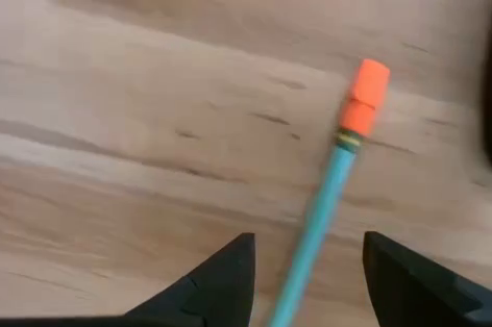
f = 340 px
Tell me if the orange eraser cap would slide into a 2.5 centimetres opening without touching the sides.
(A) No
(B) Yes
B
